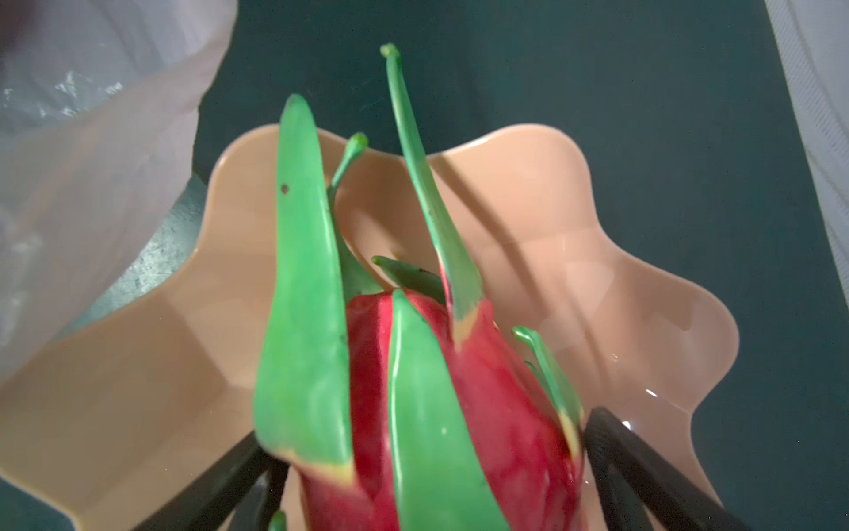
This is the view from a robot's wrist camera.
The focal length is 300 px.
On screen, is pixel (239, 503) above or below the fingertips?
Below.

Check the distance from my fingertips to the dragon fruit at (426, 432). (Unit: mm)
~36 mm.

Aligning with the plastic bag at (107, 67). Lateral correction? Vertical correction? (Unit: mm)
Left: 156 mm; up: 100 mm.

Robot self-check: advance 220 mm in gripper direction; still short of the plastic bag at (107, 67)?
No.

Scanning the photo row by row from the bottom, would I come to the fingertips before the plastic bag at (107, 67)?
Yes.

